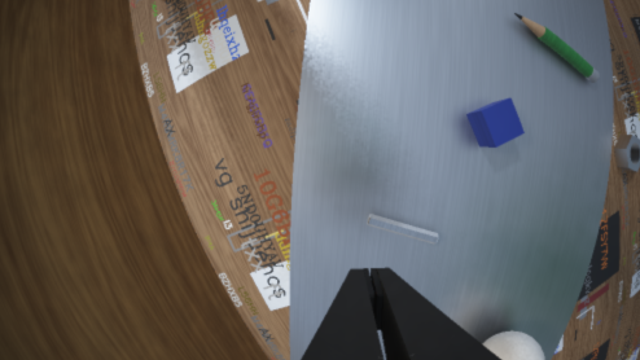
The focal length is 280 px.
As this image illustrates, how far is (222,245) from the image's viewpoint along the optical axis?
0.209 metres

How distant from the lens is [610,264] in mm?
172

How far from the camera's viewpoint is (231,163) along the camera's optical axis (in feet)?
0.656

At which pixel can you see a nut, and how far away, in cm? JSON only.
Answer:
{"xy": [623, 153], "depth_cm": 14.8}

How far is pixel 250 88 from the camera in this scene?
19.2 centimetres

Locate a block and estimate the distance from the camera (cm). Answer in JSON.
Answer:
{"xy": [495, 123], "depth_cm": 15.1}

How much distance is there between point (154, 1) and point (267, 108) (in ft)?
0.520

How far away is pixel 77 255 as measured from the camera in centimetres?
30.1

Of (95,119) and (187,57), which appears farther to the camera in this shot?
(95,119)

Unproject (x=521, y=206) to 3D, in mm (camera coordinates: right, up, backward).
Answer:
(153, -19, -178)

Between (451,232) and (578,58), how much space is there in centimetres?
18.3

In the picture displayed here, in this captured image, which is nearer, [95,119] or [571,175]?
[571,175]

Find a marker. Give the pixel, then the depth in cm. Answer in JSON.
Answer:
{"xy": [561, 48], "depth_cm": 14.8}

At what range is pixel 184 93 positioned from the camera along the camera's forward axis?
0.198 metres

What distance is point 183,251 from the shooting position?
1.832ft

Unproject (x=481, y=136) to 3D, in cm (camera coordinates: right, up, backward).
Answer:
(10.7, 3.1, -16.7)

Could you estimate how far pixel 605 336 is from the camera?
0.180 m

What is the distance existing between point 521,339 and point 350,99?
224mm

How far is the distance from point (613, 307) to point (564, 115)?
9.77 inches
